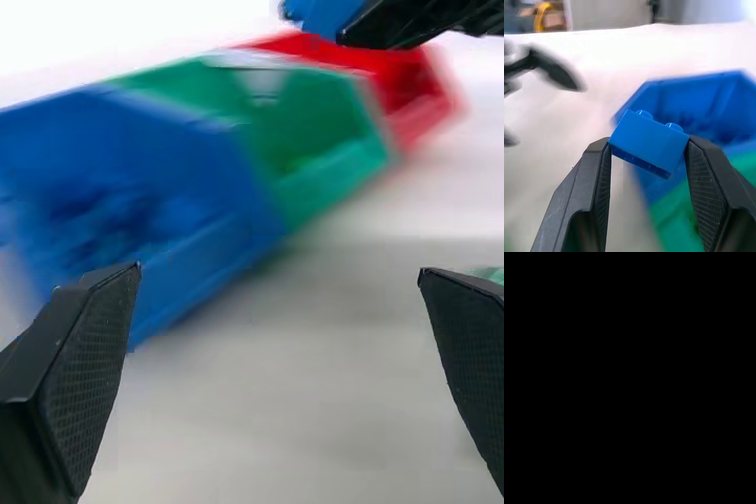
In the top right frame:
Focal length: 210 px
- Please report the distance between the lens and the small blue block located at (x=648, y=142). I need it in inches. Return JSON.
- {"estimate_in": 3.7}
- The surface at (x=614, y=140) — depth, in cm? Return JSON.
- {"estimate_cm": 9.4}
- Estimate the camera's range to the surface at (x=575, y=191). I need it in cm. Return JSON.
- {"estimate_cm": 6.4}
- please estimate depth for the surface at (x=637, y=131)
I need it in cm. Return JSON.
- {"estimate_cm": 9.6}
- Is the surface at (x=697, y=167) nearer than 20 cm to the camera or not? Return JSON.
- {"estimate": true}
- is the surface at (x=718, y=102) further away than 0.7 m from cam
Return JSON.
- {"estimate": false}
